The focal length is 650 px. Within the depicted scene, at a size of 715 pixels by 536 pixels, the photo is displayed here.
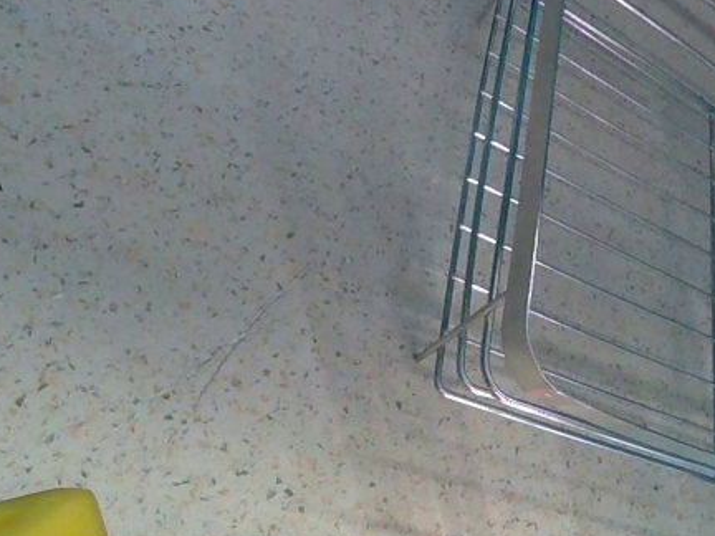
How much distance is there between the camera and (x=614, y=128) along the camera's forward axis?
1.473 feet

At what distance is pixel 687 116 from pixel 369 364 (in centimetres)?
36.0

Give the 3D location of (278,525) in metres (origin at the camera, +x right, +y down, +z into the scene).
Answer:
(-0.033, 0.108, 0.270)

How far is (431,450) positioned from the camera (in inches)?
12.22

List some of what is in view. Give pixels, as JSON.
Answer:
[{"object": "silver wire dish rack", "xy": [677, 275]}]

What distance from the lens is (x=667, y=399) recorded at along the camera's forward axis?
1.281ft

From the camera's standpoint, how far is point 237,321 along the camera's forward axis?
29.1 centimetres

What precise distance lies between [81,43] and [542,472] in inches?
12.07

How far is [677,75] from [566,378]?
0.301m

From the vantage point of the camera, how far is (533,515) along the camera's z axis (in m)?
0.322

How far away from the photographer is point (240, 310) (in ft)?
0.962

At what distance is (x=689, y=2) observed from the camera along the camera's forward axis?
0.554 metres

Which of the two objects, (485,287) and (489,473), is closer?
(489,473)

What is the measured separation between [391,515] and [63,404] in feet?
0.481

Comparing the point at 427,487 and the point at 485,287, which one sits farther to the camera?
the point at 485,287

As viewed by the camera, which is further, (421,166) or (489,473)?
(421,166)

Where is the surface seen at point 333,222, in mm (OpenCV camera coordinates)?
(-11, -23, 328)

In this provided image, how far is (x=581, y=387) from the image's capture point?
0.363 m
